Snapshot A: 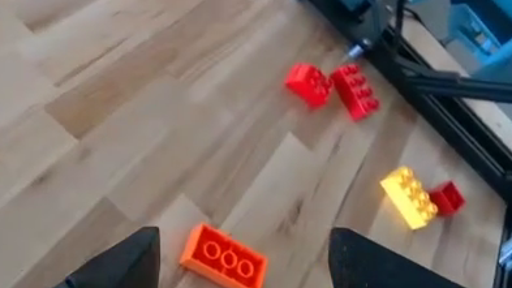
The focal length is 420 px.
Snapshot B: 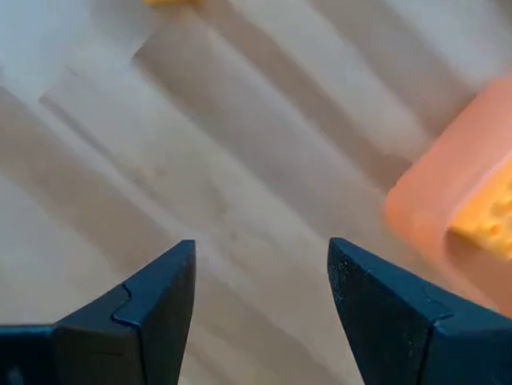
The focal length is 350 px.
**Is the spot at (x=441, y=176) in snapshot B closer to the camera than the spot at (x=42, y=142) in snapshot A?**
yes

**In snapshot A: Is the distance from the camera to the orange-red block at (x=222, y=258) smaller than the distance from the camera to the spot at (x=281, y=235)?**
yes

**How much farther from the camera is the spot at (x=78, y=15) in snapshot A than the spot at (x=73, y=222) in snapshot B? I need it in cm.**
18.2 centimetres

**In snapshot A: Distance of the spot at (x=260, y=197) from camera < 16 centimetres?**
no

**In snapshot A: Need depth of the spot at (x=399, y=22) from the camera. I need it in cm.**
58.1 centimetres

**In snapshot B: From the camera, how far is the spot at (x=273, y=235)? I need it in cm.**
20.7 centimetres

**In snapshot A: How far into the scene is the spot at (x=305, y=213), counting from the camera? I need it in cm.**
41.4 centimetres

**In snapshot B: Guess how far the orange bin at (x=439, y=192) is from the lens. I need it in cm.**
16.5 centimetres

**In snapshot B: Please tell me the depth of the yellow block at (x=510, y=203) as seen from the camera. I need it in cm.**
19.7 centimetres

